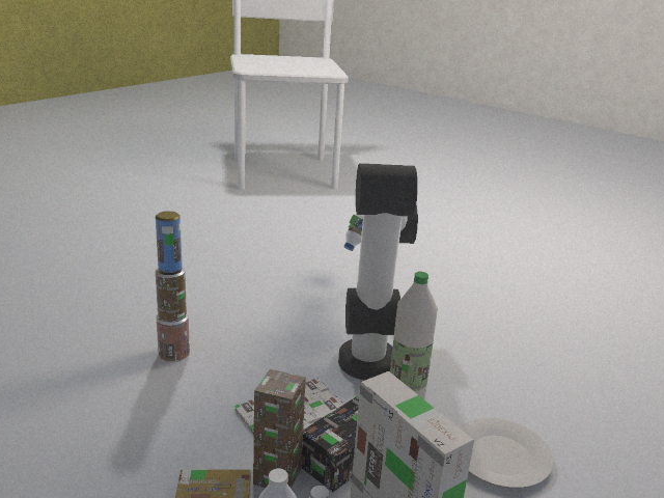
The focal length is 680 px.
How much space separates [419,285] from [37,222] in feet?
4.86

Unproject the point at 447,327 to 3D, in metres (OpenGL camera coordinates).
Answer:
(0.317, -0.215, -1.840)

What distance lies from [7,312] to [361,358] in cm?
93.3

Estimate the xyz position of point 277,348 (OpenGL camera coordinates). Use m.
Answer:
(-0.136, -0.249, -1.705)

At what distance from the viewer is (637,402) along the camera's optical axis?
157.6 centimetres

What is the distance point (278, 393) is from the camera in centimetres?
118.5

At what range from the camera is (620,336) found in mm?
1844

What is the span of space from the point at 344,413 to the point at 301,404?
0.15 metres

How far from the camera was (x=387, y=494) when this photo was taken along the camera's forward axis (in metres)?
1.12

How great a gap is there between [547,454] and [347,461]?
0.43 metres

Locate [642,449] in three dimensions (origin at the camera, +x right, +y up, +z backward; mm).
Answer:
(667, -432, -1423)

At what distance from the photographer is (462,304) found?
1.96m

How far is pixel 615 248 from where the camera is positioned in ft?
7.88

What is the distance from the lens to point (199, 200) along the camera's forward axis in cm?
258.1

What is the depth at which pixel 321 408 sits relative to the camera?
1.48 metres

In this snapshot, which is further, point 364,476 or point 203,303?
point 203,303

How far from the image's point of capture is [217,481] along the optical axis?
1.26m

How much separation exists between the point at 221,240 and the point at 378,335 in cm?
86.9

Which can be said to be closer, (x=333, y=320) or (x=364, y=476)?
(x=364, y=476)

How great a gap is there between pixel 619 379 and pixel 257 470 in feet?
3.11
